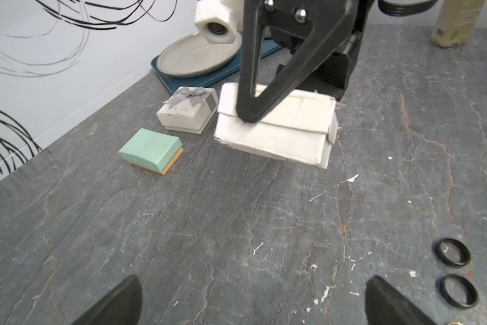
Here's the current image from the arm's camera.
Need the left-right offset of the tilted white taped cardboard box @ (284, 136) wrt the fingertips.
2 cm to the right
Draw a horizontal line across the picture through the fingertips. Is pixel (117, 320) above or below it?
below
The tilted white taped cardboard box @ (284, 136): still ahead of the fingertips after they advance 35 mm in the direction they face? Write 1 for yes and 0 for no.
1
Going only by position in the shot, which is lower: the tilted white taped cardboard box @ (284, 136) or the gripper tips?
the gripper tips
